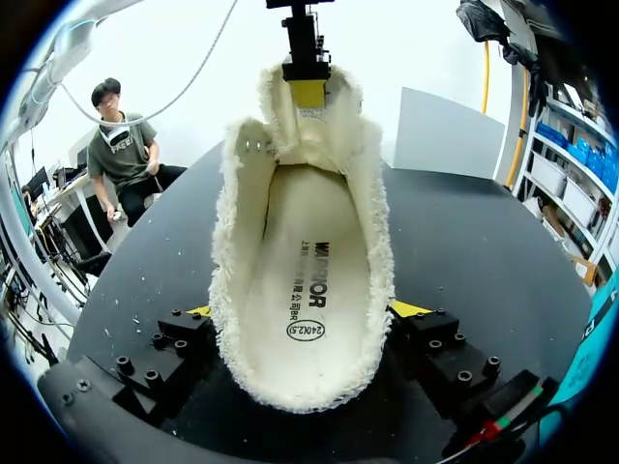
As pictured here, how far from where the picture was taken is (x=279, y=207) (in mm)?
149

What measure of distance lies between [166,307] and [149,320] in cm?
1.9

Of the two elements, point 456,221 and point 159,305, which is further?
point 456,221

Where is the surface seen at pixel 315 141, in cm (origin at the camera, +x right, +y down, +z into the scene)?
(0.4, -7.5, 16.1)

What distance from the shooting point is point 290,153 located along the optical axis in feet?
0.55

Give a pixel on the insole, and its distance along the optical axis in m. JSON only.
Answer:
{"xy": [301, 291], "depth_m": 0.108}

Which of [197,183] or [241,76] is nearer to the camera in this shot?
[197,183]

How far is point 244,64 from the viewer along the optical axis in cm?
99.3

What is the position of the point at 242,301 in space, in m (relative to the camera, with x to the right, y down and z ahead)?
(-0.033, 0.034, 0.091)

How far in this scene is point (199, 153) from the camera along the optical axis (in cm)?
135.4

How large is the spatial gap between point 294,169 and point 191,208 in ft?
0.47

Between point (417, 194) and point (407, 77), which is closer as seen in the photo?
point (417, 194)

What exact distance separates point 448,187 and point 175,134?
1.75 m

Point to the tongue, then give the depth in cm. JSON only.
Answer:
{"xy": [308, 135], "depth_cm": 15.9}

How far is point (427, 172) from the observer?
0.31 metres

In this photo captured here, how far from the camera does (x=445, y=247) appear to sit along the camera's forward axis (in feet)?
0.53

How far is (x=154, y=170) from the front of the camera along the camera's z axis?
896mm

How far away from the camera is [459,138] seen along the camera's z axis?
0.885 ft

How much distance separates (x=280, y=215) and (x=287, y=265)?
4.0 cm
